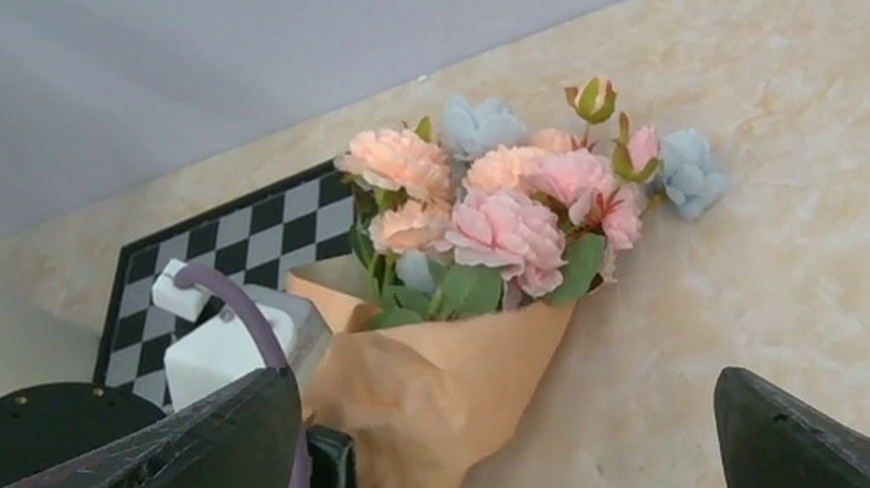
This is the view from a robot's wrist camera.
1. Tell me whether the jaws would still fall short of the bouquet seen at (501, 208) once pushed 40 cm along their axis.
No
